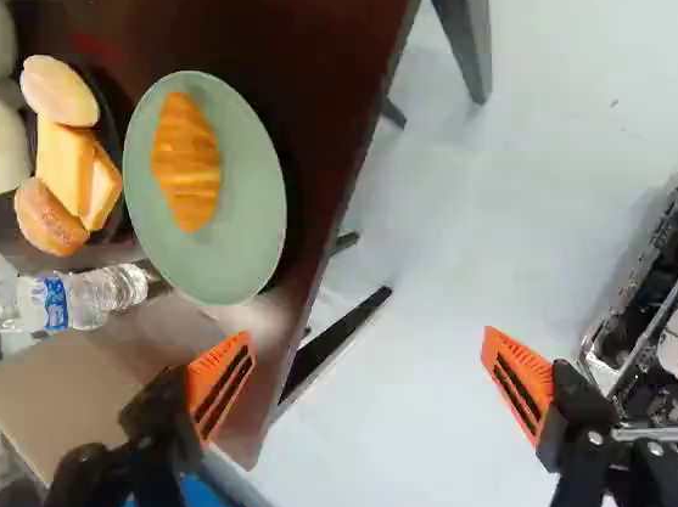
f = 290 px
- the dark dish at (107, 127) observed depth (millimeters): 415
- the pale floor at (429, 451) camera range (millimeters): 1098
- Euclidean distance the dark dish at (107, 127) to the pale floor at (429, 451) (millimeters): 1363
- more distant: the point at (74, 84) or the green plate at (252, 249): point at (74, 84)
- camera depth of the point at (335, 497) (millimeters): 1408
